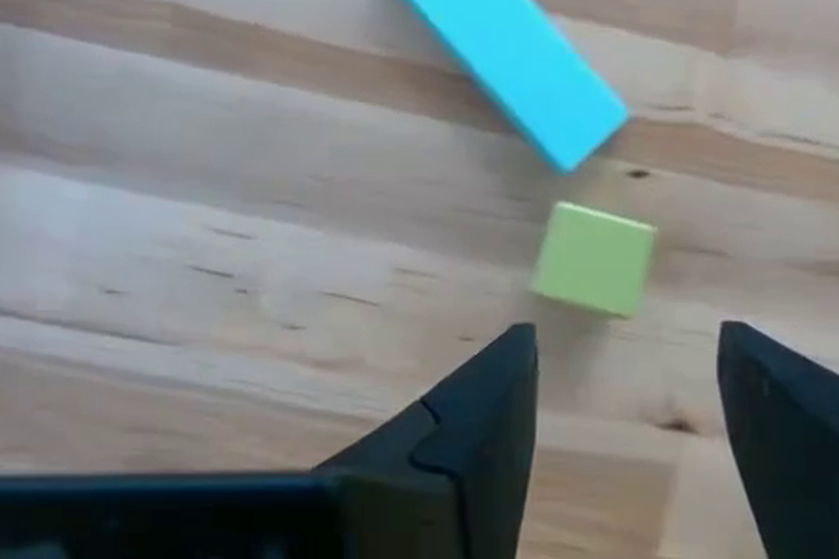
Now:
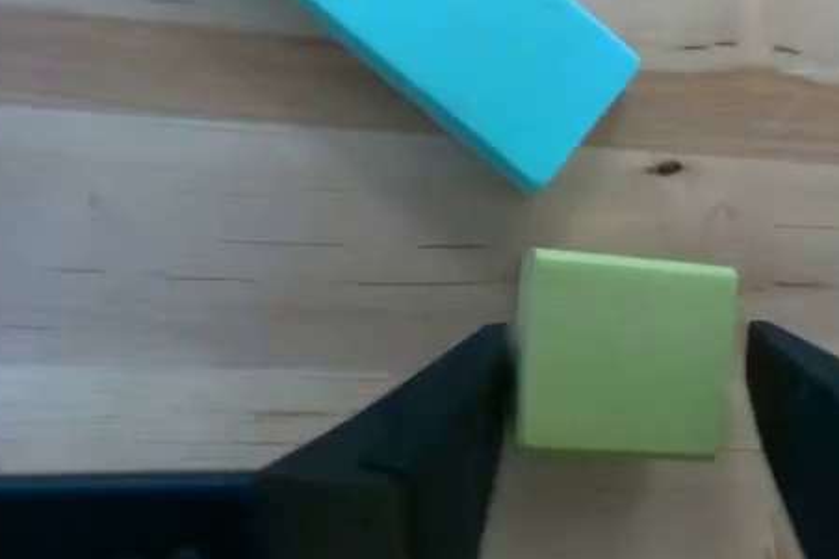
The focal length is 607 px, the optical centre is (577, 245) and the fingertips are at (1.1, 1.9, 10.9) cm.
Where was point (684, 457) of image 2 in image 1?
[615, 313]
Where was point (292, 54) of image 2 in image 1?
[447, 83]
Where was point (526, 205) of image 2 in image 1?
[558, 181]
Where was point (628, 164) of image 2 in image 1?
[617, 168]
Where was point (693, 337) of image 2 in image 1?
[627, 256]
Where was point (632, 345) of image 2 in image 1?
[598, 254]
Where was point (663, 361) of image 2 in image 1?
[612, 264]
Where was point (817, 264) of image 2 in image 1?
[720, 241]
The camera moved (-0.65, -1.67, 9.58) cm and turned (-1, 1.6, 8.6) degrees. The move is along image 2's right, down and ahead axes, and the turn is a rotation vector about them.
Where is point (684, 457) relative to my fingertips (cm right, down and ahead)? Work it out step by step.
Same point in image 1: (615, 313)
Lens distortion: small
With the camera's turn undone = (615, 313) rotated by (1, -1.6, -8.6) degrees = (607, 297)
Shift in y = 297 - 457 = -160 px
Pixels from centre = 297 - 245 = 52 px
Depth = (focal length * move down - pixels from centre * move ahead) / shift = (607 * (-1.67) - 52 * 9.58) / (-160) = (-1013.69 - 498.16) / (-160) = -1511.85 / (-160) = 9.4 cm
Right of the camera = (x - centre x) * depth / focal length = (684 - 577) * 9.4 / 607 = 1.7 cm
Down from the camera = (y - centre y) * depth / focal length = (457 - 245) * 9.4 / 607 = 3.3 cm
Offset = (right, down, depth) - fingertips = (1.7, 3.3, 9.4) - (1.1, 1.9, 10.9) = (0.6, 1.4, -1.5) cm
If I closed now, would that point be between the fingertips? yes
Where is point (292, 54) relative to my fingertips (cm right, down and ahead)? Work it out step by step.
Same point in image 1: (447, 83)
Lens distortion: small
With the camera's turn undone = (447, 83) rotated by (1, -1.6, -8.6) degrees = (405, 93)
Shift in x = 405 - 292 = 113 px
Pixels from centre = 405 - 577 = -172 px
Depth = (focal length * move right - pixels from centre * move ahead) / shift = (607 * (-0.65) - (-172) * 9.58) / 113 = (-394.55 - (-1647.76)) / 113 = 1253.21 / 113 = 11.1 cm
Right of the camera = (x - centre x) * depth / focal length = (292 - 577) * 11.1 / 607 = -5.2 cm
Down from the camera = (y - centre y) * depth / focal length = (54 - 245) * 11.1 / 607 = -3.5 cm
Offset = (right, down, depth) - fingertips = (-5.2, -3.5, 11.1) - (1.1, 1.9, 10.9) = (-6.3, -5.4, 0.2) cm
If I closed now, would that point be between the fingertips? no
